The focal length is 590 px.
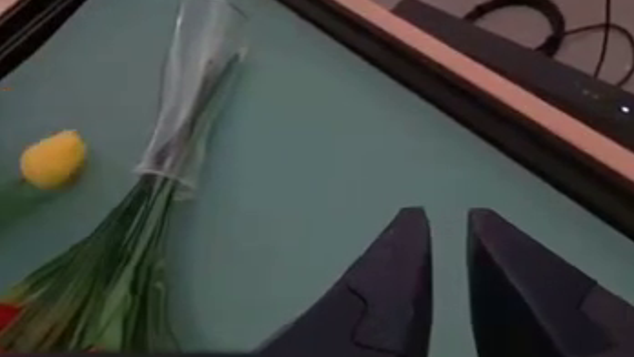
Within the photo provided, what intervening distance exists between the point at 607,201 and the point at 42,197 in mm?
403

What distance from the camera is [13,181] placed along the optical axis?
0.50 metres

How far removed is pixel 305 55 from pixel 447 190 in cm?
16.4

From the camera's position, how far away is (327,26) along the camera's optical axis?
432 millimetres

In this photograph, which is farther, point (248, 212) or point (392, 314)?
point (248, 212)

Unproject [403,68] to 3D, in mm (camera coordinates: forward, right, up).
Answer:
(382, 57, 73)

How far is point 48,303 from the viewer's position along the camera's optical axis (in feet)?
1.35

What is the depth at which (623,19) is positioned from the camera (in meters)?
1.32

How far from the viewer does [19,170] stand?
507 mm

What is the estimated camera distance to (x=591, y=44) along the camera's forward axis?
1.33 meters

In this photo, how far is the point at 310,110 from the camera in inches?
16.15

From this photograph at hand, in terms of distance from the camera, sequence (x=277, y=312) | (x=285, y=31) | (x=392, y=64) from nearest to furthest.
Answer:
1. (x=277, y=312)
2. (x=392, y=64)
3. (x=285, y=31)

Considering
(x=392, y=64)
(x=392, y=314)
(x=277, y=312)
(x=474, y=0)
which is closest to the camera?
(x=392, y=314)

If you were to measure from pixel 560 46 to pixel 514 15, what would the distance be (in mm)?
164

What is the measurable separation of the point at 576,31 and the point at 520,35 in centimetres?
13.8

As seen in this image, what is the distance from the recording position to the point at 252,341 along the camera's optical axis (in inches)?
13.63

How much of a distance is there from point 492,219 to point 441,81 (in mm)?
280

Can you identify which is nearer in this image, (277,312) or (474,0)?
(277,312)

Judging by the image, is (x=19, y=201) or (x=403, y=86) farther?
(x=19, y=201)

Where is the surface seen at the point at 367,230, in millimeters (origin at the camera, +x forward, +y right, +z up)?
(348, 30, -30)

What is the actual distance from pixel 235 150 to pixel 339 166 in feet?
0.27

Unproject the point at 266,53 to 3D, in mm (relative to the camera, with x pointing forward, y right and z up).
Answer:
(456, -37, 96)

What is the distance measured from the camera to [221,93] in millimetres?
456
